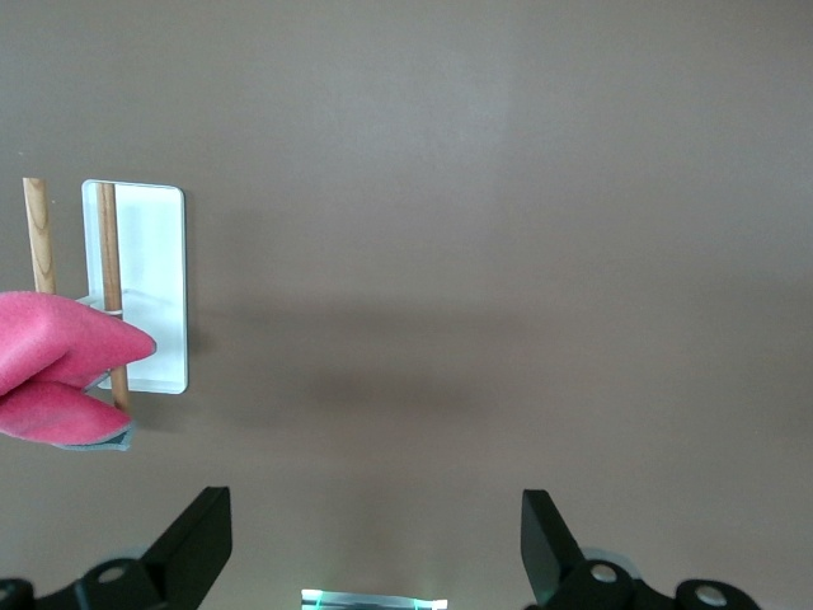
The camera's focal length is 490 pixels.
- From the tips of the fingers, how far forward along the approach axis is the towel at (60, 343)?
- Roughly 0.241 m
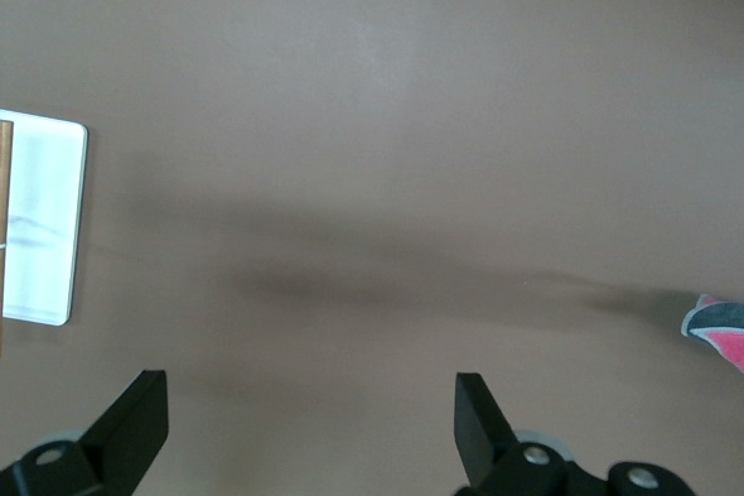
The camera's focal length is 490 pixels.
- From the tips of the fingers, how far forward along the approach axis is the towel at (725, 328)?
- Roughly 0.255 m
